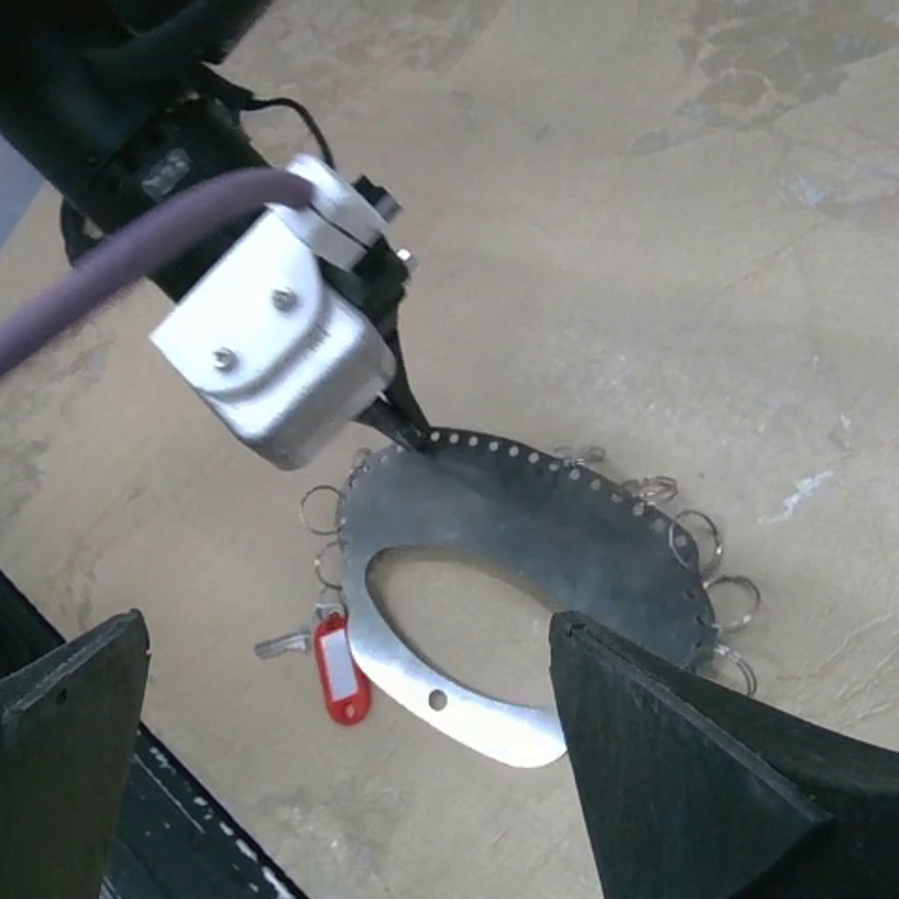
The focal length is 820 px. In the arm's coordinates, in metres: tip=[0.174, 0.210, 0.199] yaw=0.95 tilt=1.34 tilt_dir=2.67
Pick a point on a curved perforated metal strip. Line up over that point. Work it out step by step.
Curved perforated metal strip: at (486, 497)
Spot straight below the gripper: (636, 803)
Offset right in the picture ≈ -0.037 m
Offset up in the picture ≈ 0.124 m
Picture right, in the arm's axes = (cos(yaw), sin(yaw)) = (cos(0.95), sin(0.95)) = (0.582, 0.813)
Picture up, in the arm's axes = (-sin(yaw), cos(yaw)) = (-0.813, 0.582)
Move = offset right * picture right + offset up * picture up = -0.037 * (0.582, 0.813) + 0.124 * (-0.813, 0.582) = (-0.122, 0.042) m
Goal = tip + move = (0.174, 0.210) + (-0.122, 0.042) = (0.052, 0.252) m
Length of the move = sqrt((-0.122)^2 + 0.042^2) = 0.129 m
Lined up before the move (within 0.02 m)? 0.129 >= 0.02, so no
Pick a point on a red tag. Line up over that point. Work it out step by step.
Red tag: at (347, 688)
Spot straight below the gripper: (636, 803)
Offset right in the picture ≈ -0.115 m
Offset up in the picture ≈ 0.057 m
Picture right, in the arm's axes = (cos(yaw), sin(yaw)) = (cos(0.95), sin(0.95)) = (0.582, 0.813)
Picture up, in the arm's axes = (-sin(yaw), cos(yaw)) = (-0.813, 0.582)
Move = offset right * picture right + offset up * picture up = -0.115 * (0.582, 0.813) + 0.057 * (-0.813, 0.582) = (-0.113, -0.060) m
Goal = tip + move = (0.174, 0.210) + (-0.113, -0.060) = (0.061, 0.150) m
Length of the move = sqrt((-0.113)^2 + (-0.060)^2) = 0.128 m
Lined up before the move (within 0.02 m)? 0.128 >= 0.02, so no
